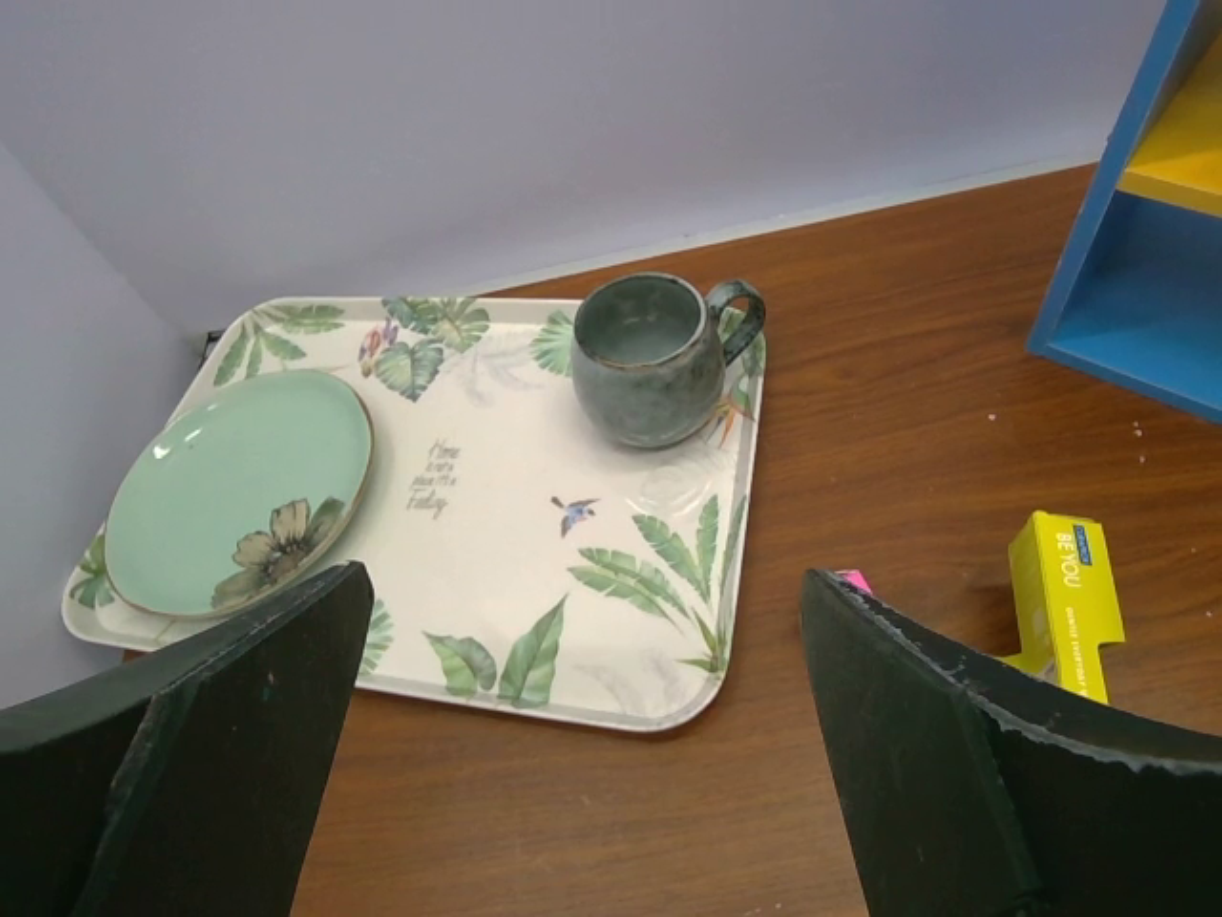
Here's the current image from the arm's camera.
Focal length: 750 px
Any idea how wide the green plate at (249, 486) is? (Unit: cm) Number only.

20

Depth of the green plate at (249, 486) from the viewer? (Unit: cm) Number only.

52

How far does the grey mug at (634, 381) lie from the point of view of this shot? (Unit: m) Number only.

0.42

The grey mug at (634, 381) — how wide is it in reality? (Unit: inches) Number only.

4

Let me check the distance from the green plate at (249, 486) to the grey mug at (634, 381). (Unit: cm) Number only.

29

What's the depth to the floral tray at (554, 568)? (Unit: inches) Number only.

18

